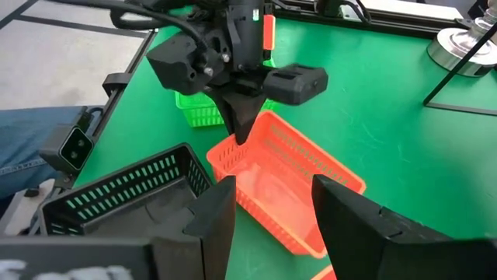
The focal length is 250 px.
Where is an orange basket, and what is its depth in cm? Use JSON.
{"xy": [275, 162], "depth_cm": 34.3}
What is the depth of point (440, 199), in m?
0.339
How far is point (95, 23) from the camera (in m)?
1.991
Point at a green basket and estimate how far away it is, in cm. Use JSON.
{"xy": [197, 106], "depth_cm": 32.8}
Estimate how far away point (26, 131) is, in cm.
47.7
